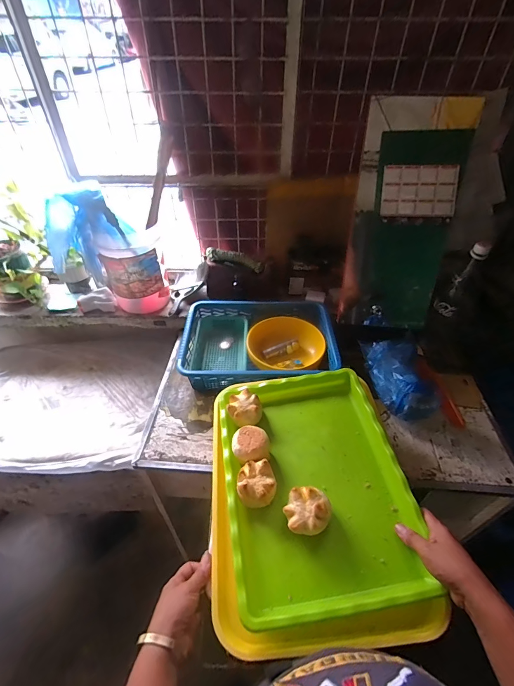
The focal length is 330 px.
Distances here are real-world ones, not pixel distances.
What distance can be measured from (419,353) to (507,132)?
0.563 meters

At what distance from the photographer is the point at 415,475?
624 mm

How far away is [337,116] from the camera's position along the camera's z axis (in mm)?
719

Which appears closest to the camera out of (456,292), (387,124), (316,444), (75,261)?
(316,444)

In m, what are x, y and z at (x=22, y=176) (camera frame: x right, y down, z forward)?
(-0.554, -0.395, 0.779)

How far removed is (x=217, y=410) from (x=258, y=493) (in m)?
0.188

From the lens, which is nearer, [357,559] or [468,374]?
[357,559]

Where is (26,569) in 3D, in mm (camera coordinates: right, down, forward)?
(-738, 725, 1054)

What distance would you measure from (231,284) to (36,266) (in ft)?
1.837

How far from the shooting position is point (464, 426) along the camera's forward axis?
690mm

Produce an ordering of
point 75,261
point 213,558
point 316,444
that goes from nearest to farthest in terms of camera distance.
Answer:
point 213,558 < point 316,444 < point 75,261

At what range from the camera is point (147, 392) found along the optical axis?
2.899 feet

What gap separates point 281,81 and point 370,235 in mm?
1261

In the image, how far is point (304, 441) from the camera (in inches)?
23.23

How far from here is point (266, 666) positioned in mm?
383

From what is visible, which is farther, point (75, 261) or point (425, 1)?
point (75, 261)

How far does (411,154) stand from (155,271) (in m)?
1.509

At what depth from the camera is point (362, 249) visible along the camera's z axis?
1.841 meters

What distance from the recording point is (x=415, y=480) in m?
0.621

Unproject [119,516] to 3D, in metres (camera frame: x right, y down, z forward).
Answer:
(-0.474, 0.599, 1.134)

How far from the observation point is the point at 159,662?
35.5 cm

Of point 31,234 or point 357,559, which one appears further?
point 31,234

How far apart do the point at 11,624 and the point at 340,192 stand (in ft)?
5.090
